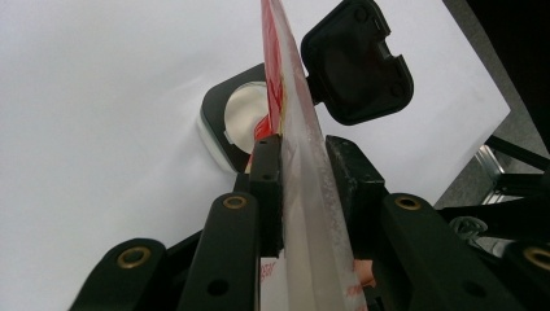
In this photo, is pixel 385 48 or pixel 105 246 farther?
pixel 105 246

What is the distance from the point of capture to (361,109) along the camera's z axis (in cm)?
19.1

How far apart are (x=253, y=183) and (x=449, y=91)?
0.391 meters

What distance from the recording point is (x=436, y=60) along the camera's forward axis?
0.369 m

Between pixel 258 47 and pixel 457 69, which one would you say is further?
pixel 457 69

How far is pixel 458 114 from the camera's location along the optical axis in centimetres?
37.9

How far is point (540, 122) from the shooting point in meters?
1.153

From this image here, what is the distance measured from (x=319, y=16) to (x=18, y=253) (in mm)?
363

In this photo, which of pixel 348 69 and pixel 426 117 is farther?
pixel 426 117

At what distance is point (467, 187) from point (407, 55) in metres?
1.234

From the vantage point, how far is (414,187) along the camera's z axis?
35.4cm

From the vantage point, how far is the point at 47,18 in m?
0.238

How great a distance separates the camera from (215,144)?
21.0 centimetres

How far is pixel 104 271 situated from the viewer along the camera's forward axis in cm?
5.6

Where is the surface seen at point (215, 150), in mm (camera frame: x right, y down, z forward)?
(-53, -4, 254)

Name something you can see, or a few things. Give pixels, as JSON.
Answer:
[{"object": "pouch", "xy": [295, 162]}]

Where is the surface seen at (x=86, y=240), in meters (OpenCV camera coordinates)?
(-0.163, 0.073, 0.242)

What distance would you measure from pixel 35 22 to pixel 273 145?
261 millimetres
